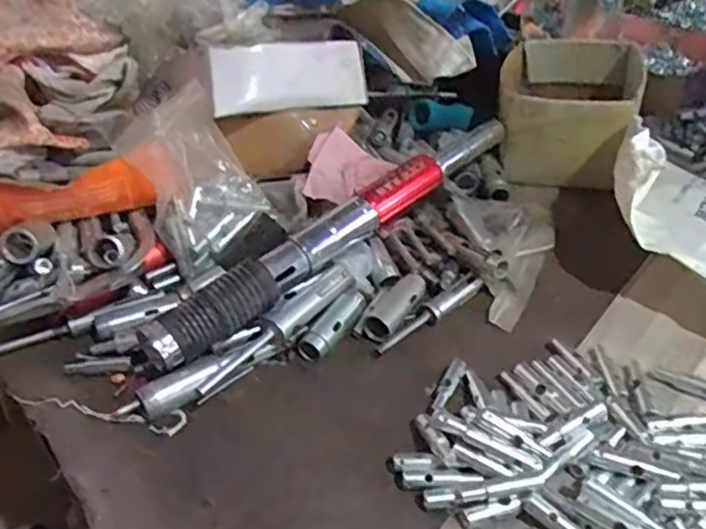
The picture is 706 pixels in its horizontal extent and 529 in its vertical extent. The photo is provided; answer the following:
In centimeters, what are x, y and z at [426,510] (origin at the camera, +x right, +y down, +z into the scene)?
(4.5, 15.1, 41.2)

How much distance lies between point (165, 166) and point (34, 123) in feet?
0.334

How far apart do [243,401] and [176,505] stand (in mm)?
96

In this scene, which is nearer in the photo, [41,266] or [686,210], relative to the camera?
[41,266]

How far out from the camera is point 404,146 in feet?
2.268

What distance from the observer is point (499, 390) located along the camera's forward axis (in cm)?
47.9

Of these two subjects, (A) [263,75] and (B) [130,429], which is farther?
(A) [263,75]

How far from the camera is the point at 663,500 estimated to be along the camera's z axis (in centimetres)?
39.2

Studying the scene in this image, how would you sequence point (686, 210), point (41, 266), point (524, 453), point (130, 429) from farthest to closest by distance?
1. point (686, 210)
2. point (41, 266)
3. point (130, 429)
4. point (524, 453)

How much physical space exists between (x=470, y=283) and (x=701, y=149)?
0.332m

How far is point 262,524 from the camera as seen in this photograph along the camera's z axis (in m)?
0.411

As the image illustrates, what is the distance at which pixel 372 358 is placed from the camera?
51.7 cm

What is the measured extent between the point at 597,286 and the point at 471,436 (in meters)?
0.215

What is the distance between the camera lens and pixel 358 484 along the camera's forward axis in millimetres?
435

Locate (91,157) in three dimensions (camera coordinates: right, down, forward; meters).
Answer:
(-0.222, -0.091, 0.569)

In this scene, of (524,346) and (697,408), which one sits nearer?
(697,408)

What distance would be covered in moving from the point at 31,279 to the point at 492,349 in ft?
1.206

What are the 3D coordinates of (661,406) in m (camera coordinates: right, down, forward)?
(0.212, 0.098, 0.462)

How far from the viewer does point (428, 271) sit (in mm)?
571

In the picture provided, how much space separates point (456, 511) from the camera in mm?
407

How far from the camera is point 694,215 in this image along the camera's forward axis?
0.585 metres

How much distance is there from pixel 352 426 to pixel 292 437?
0.141 ft

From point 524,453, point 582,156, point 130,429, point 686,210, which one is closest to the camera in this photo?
point 524,453
